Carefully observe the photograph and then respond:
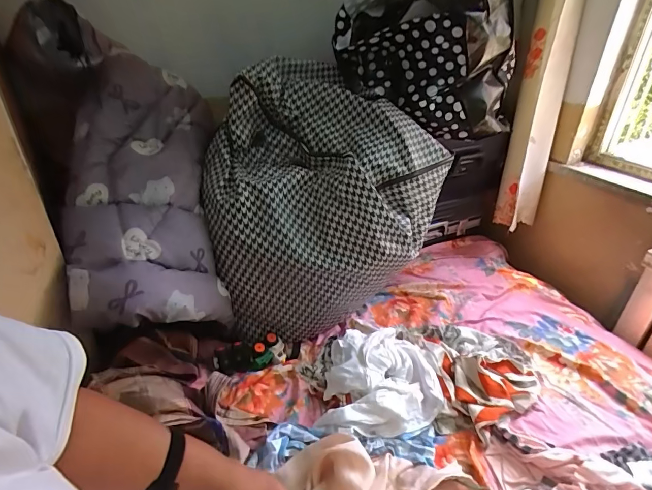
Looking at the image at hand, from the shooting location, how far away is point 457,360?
1.051m

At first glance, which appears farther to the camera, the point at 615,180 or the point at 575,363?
the point at 615,180

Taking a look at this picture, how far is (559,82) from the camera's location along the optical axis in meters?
1.370

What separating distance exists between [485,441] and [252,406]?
22.92 inches

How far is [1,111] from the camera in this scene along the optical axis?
704 mm

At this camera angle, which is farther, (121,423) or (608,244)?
(608,244)

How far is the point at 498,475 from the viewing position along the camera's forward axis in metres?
0.867

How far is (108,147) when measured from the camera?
1064mm

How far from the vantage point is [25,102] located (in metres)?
1.046

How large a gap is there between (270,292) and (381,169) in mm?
450

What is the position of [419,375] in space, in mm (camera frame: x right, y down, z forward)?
(243, 338, 1013)

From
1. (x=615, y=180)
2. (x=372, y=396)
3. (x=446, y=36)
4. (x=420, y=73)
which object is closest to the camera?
(x=372, y=396)

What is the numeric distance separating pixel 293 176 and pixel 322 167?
0.298 ft

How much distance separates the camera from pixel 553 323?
4.106 ft

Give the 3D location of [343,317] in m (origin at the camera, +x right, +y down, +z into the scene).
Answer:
(0.055, 0.225, 1.215)

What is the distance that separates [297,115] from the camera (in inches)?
44.11

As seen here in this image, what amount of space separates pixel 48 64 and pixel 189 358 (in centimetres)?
84.9

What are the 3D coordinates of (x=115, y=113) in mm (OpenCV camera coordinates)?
(-558, -348, 1032)

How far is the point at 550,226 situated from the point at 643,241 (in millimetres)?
304

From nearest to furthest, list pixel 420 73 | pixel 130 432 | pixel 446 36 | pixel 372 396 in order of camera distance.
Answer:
pixel 130 432, pixel 372 396, pixel 446 36, pixel 420 73

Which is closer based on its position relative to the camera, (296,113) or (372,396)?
(372,396)

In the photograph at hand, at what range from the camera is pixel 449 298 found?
135.5 centimetres

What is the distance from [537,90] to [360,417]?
1221 mm
